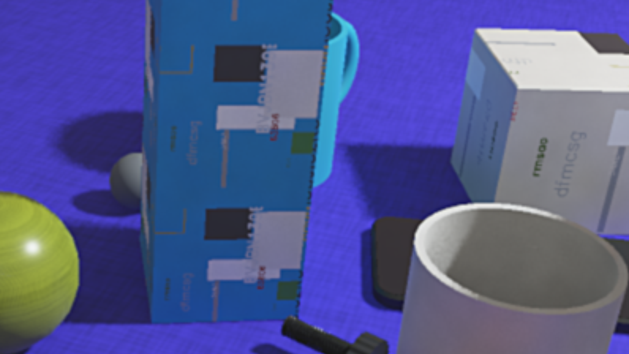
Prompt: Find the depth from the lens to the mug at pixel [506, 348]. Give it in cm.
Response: 36.7

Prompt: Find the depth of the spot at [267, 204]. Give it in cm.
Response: 47.2

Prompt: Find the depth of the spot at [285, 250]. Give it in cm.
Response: 48.5

